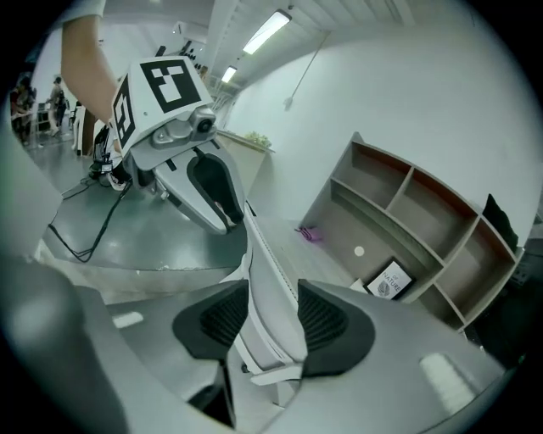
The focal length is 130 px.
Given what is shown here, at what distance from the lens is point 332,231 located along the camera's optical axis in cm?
69.2

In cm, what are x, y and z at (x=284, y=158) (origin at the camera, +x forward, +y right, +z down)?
(109.8, 13.0, -51.5)

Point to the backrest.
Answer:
(271, 279)

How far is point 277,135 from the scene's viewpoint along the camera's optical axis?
3.996ft

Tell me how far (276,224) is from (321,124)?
2.668ft

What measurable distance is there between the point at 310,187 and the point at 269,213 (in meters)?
0.475

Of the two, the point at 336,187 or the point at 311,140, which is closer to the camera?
the point at 336,187

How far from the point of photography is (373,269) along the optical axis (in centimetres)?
49.3

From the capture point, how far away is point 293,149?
1017 mm

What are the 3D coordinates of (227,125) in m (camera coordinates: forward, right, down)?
(3.326, -1.287, -2.767)

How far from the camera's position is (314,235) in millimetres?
694

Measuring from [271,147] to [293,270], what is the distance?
1277mm

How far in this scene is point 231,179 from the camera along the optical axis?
15.4cm

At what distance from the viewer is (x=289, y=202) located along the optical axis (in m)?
0.998

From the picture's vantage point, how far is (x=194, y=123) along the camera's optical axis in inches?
3.84

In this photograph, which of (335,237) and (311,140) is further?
(311,140)

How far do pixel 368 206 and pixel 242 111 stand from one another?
10.436 ft

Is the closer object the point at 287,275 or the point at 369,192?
the point at 287,275
